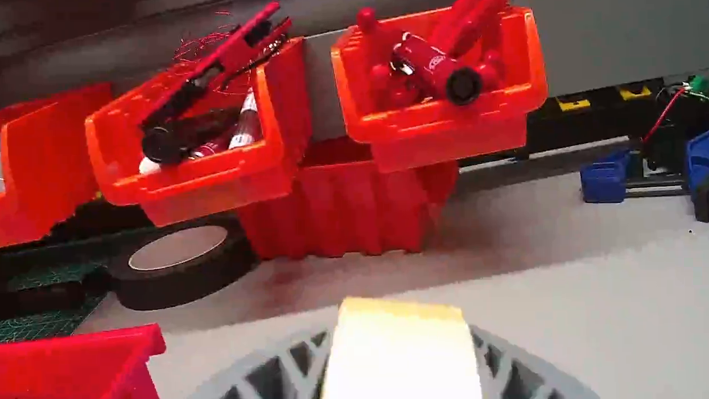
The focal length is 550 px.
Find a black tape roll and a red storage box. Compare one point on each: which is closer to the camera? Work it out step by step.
Black tape roll: at (186, 262), depth ≈ 39.5 cm
Red storage box: at (75, 384), depth ≈ 20.2 cm
Comparison: 20.2 < 39.5
Closer: red storage box
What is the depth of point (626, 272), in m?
0.311
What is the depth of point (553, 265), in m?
0.335
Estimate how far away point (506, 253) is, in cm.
36.4
